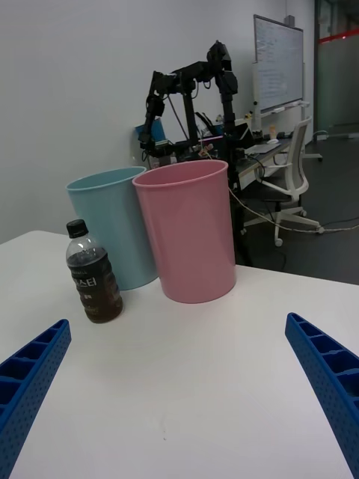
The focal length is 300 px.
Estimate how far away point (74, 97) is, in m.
1.74
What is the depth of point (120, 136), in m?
2.05
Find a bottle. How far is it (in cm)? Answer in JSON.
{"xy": [91, 270], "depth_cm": 47.6}
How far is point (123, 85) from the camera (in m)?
2.02
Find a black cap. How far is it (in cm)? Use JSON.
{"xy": [76, 228], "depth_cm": 46.5}
